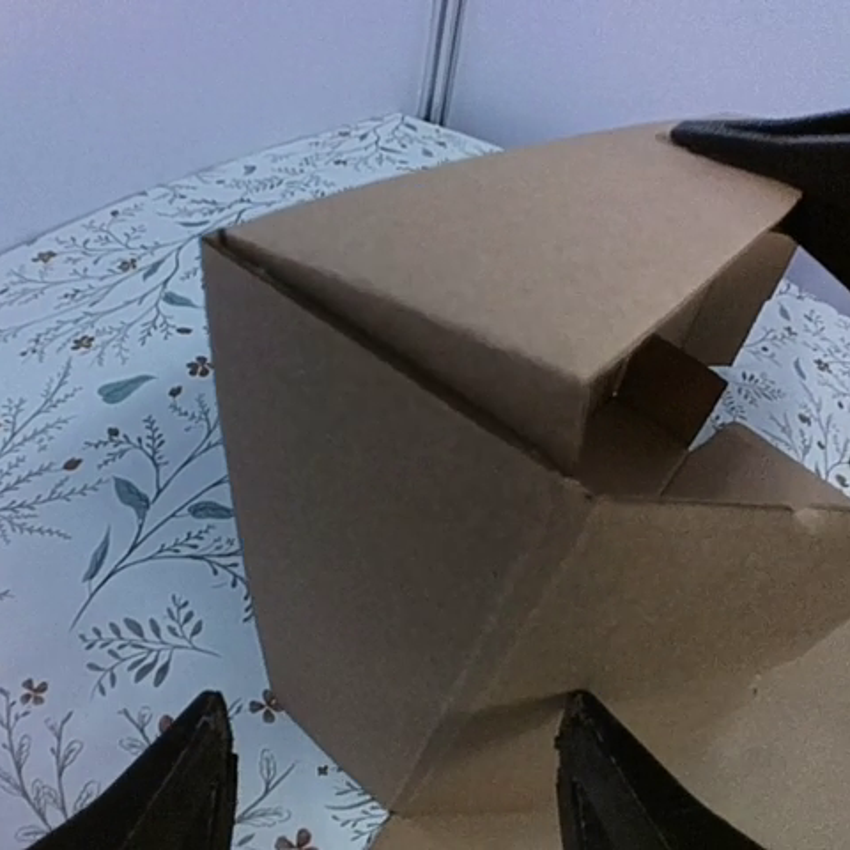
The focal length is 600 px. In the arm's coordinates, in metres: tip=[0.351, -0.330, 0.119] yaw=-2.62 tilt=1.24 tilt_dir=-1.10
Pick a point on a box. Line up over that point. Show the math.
Box: at (468, 390)
Where the gripper would land: (354, 820)
Offset right in the picture ≈ 0.000 m
Offset up in the picture ≈ 0.018 m
Picture right, in the arm's axes = (cos(yaw), sin(yaw)) = (cos(-2.62), sin(-2.62)) = (-0.867, -0.498)
Picture up, in the arm's axes = (-sin(yaw), cos(yaw)) = (0.498, -0.867)
Move = offset right · picture right + offset up · picture up = 0.000 · (-0.867, -0.498) + 0.018 · (0.498, -0.867) = (0.009, -0.016) m
New position = tip + move = (0.351, -0.330) + (0.009, -0.016) = (0.360, -0.346) m
Length of the move = √(0.009² + (-0.016)²) = 0.018 m
Lined up already (within 0.02 m)? 0.018 < 0.02, so yes
